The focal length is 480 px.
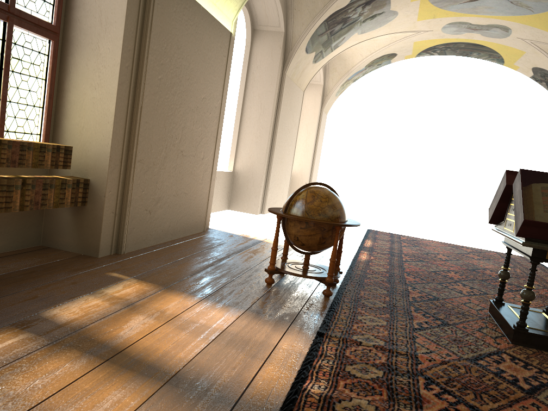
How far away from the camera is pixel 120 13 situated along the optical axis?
6205 mm

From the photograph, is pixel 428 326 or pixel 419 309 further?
pixel 419 309

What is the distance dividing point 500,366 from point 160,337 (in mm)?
3215

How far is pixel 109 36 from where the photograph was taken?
6.26 m

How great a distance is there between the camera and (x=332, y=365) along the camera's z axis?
4.02 m

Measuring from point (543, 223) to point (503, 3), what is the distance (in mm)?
12730

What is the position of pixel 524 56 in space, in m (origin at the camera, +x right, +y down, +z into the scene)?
(9.92, -5.88, 19.16)

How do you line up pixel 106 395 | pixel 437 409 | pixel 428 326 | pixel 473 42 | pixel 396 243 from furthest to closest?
pixel 473 42
pixel 396 243
pixel 428 326
pixel 437 409
pixel 106 395

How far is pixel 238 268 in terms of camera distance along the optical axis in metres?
7.10

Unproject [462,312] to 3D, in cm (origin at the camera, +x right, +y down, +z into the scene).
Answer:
(251, 142, 640)

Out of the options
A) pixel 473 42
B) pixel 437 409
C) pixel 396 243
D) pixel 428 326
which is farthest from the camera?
pixel 473 42

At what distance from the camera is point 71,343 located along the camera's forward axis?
3.75m

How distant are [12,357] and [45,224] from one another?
3.61 meters

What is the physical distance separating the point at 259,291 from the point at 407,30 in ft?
49.0

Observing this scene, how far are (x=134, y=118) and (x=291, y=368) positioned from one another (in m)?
4.30

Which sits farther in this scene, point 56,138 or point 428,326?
point 56,138

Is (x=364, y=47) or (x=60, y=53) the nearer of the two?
(x=60, y=53)

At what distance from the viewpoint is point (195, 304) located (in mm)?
5180

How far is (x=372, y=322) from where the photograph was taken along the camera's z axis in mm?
5356

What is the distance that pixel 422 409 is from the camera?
137 inches

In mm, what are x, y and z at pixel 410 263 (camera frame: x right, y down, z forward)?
(2744, 1163, 9652)

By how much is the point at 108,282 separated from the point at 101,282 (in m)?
0.08

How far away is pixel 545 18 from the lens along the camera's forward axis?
49.8 ft
